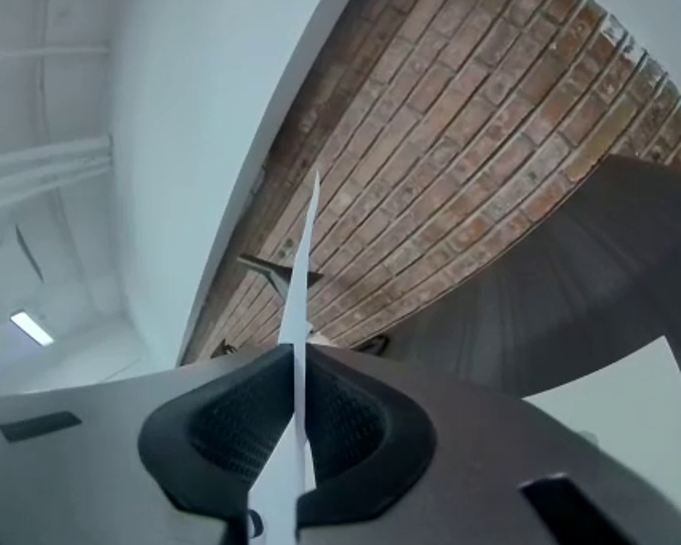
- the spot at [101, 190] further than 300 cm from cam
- No.
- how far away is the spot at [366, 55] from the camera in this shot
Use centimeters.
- I'd estimate 44.9 cm.
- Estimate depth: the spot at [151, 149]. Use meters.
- Estimated at 0.854 m.
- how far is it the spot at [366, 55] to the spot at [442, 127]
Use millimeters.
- My estimate is 259 mm.
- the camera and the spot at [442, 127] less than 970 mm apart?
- Yes.
